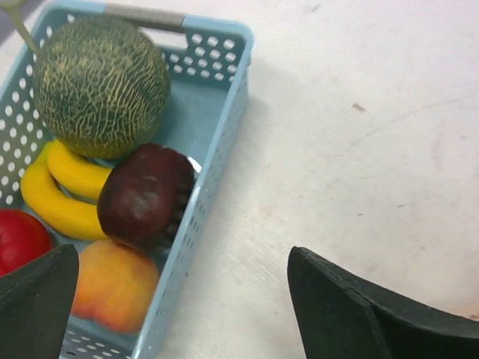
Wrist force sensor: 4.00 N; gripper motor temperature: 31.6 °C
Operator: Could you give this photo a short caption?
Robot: A robot gripper hovers beside a plastic basket of assorted fruit on a pale, marked surface.
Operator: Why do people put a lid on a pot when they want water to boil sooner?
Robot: A lid traps heat and steam, so the water warms up faster.
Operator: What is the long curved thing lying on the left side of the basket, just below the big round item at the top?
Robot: It looks like a banana.
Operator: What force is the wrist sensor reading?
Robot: The wrist force sensor reads 4.00 N.
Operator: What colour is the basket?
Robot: The basket is light blue.
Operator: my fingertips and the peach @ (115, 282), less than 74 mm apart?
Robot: no
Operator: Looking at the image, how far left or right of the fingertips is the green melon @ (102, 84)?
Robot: Lining my fingers up with the green melon @ (102, 84) takes a sideways move of 62 mm to the left.
